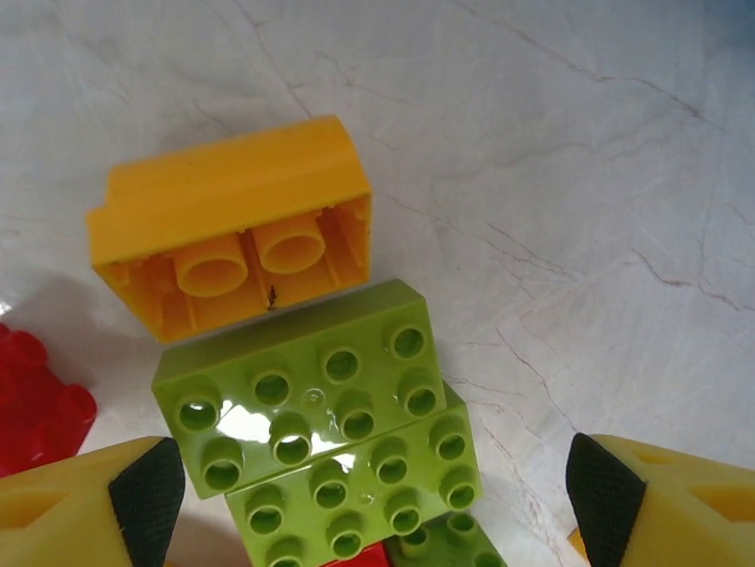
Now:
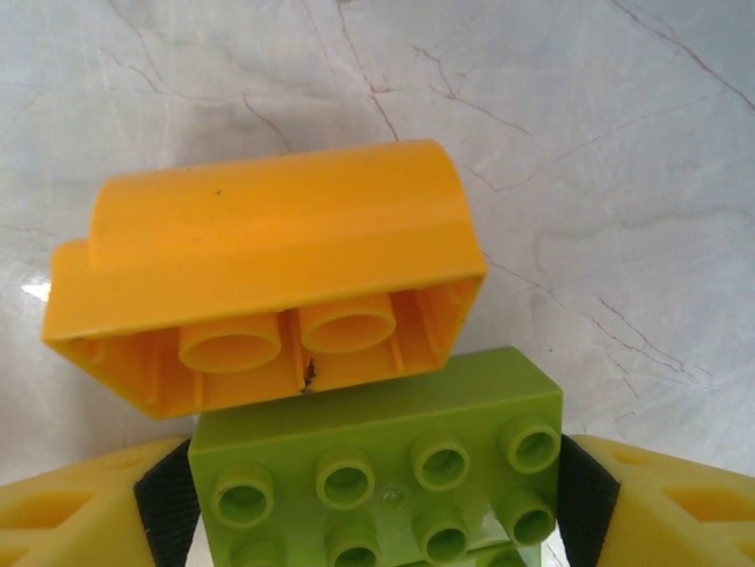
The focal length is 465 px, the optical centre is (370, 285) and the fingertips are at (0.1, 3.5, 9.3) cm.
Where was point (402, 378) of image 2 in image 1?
[341, 291]
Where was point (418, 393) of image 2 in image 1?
[350, 308]
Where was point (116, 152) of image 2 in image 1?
[105, 154]
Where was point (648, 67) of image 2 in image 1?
[490, 46]
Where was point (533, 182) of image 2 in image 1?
[421, 141]
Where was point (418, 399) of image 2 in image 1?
[344, 313]
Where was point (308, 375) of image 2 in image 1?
[271, 296]
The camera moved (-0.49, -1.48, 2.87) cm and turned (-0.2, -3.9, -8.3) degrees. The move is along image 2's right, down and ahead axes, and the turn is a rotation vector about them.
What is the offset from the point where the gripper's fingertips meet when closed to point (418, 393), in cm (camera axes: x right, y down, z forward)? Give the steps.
In image 1: (350, 308)
Lens distortion: small
With the camera's turn undone = (350, 308) rotated by (0.2, 3.9, 8.3) degrees = (379, 306)
Parallax in y = 306 - 393 = -87 px
Pixels from centre = 306 - 285 = 21 px
Depth = (focal length * move down - pixels from centre * move ahead) / parallax = (465 * (-1.48) - 21 * 2.87) / (-87) = (-688.2 - 60.27) / (-87) = -748.47 / (-87) = 8.6 cm
Right of the camera = (x - centre x) * depth / focal length = (418 - 370) * 8.6 / 465 = 0.9 cm
Down from the camera = (y - centre y) * depth / focal length = (393 - 285) * 8.6 / 465 = 2.0 cm
From the fingertips = (right, down, depth) - fingertips = (0.9, 2.0, 8.6) - (0.1, 3.5, 9.3) = (0.8, -1.5, -0.7) cm
If I closed now, would that point be between the fingertips? maybe
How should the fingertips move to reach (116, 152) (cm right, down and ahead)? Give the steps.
In image 1: (105, 154)
Lens distortion: small
With the camera's turn undone = (105, 154) rotated by (0.2, 3.9, 8.3) degrees = (166, 123)
Parallax in x = 166 - 116 = 50 px
Pixels from centre = 166 - 370 = -204 px
Depth = (focal length * move right - pixels from centre * move ahead) / parallax = (465 * (-0.49) - (-204) * 2.87) / 50 = (-227.85 - (-585.48)) / 50 = 357.63 / 50 = 7.2 cm
Right of the camera = (x - centre x) * depth / focal length = (116 - 370) * 7.2 / 465 = -3.9 cm
Down from the camera = (y - centre y) * depth / focal length = (152 - 285) * 7.2 / 465 = -2.1 cm
From the fingertips = (right, down, depth) - fingertips = (-3.9, -2.1, 7.2) - (0.1, 3.5, 9.3) = (-4.0, -5.6, -2.1) cm
If I closed now, would that point be between the fingertips? no
